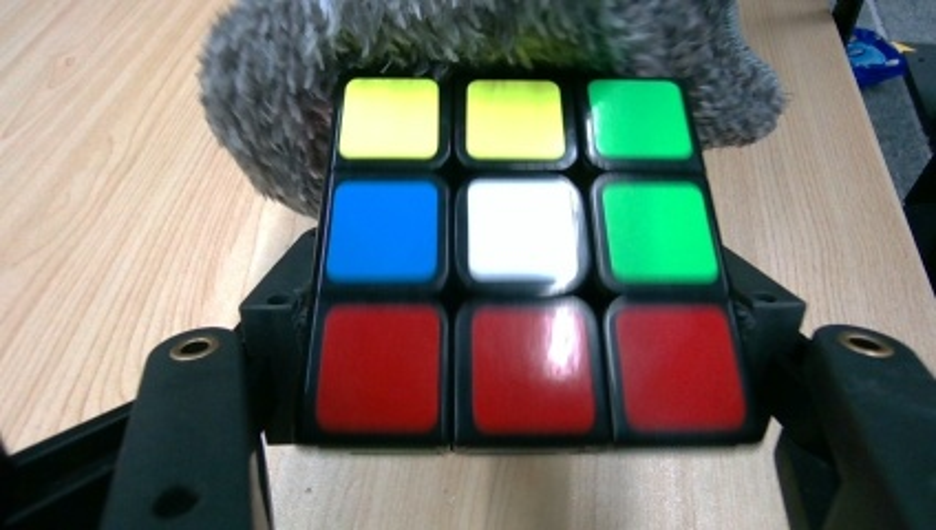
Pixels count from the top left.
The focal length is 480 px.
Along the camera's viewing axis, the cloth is 10.0 centimeters out.
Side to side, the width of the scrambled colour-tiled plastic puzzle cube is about 6.3 centimeters.
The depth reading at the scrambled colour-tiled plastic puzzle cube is 7.4 centimeters.
